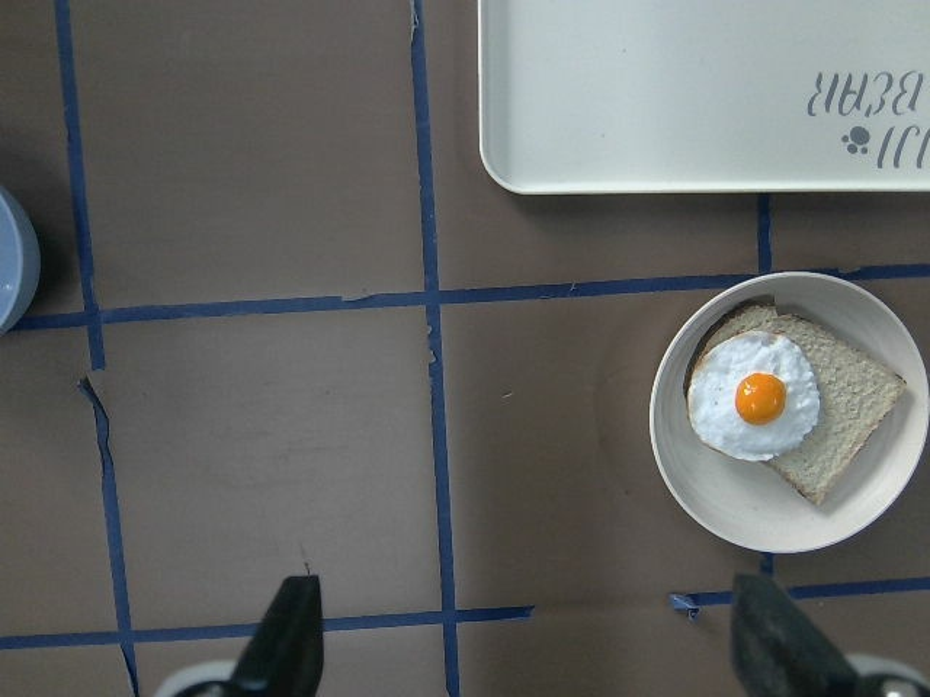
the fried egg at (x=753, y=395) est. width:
9.1cm
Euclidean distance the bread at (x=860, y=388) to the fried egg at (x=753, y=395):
8.4cm
